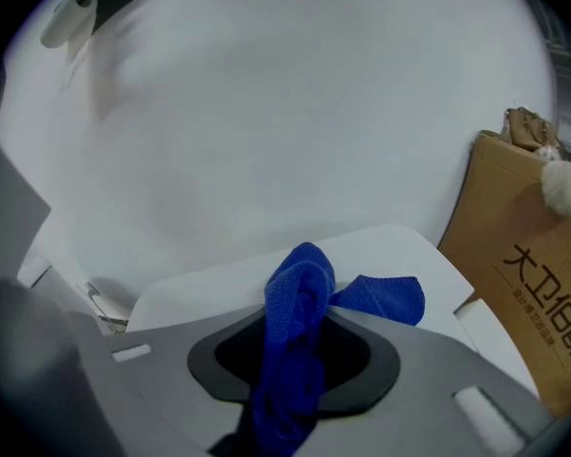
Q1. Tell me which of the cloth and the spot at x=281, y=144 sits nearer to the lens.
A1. cloth

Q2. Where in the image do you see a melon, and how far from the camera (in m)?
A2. Melon not visible.

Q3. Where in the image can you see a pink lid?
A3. Can't see any pink lid.

